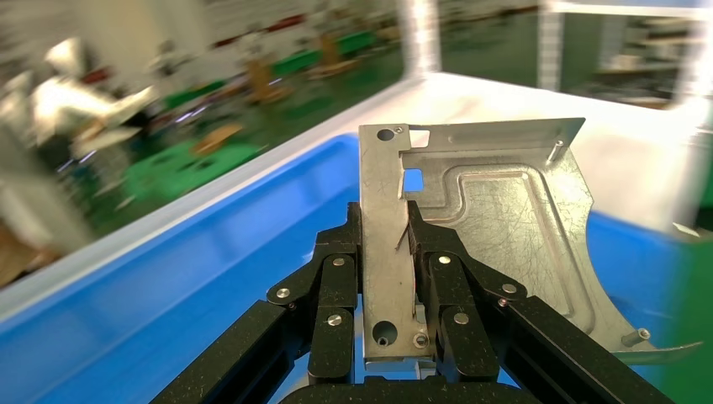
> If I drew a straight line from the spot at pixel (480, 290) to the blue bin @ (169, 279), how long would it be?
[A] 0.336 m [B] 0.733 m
A
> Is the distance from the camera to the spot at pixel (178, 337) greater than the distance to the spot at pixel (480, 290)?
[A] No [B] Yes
B
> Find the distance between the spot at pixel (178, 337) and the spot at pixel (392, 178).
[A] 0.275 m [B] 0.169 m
A
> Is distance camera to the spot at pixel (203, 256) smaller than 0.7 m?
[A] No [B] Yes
B
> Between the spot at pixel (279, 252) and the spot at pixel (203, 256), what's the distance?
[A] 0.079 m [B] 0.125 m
A
